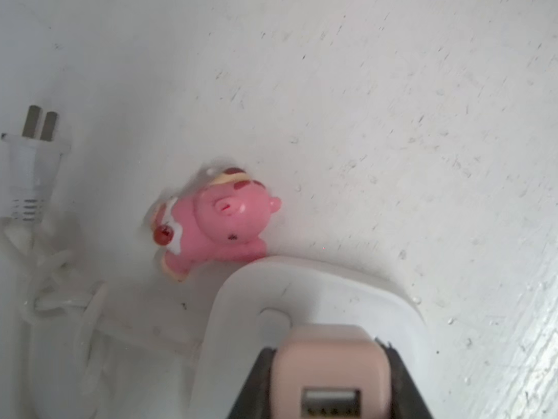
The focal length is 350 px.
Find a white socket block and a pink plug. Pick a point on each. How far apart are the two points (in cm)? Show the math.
White socket block: pixel (332, 292), depth ≈ 14.8 cm
Pink plug: pixel (330, 403), depth ≈ 7.3 cm
Gap across the image ≈ 0.4 cm
Depth gap = 14.8 - 7.3 = 7.5 cm
Straight-line distance = √(gap across the image² + depth gap²) = √(0.4² + 7.5²) = 7.5 cm
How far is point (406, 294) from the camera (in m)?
0.171
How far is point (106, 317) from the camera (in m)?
0.187
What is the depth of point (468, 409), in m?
0.162
